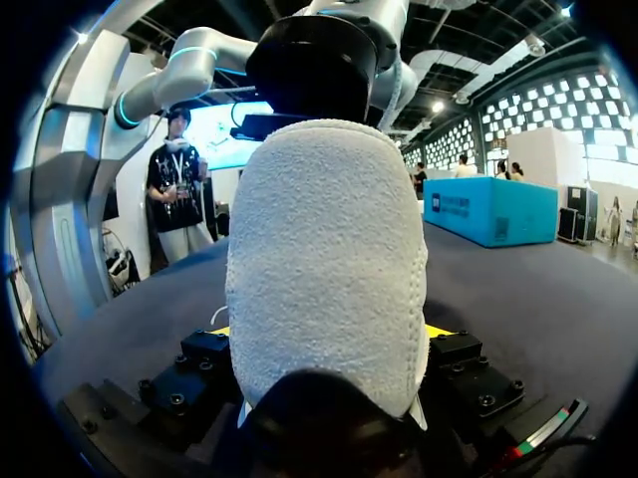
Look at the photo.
The spot at <460, 197> appears at a camera distance of 43 centimetres.
Depth-wise, of the spot at <457, 124> and the spot at <194, 355>, the nearer is the spot at <194, 355>.
Along the optical axis, the spot at <176, 329> is offset behind the spot at <204, 350> by 8 centimetres.
The spot at <467, 194> appears at a camera distance of 40 centimetres.
